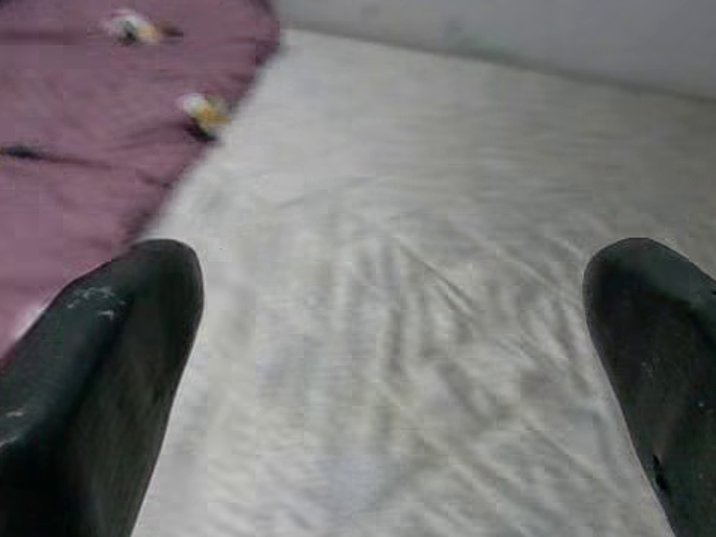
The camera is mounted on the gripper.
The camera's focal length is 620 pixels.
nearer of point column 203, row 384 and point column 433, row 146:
Point column 203, row 384.
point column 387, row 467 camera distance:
506 mm.
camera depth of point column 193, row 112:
857 mm.
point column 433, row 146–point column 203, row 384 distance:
566 mm.
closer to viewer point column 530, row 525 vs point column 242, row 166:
Point column 530, row 525.
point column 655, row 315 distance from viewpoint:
81 mm.
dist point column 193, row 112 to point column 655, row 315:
853 mm.
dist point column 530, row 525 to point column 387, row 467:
118 mm.
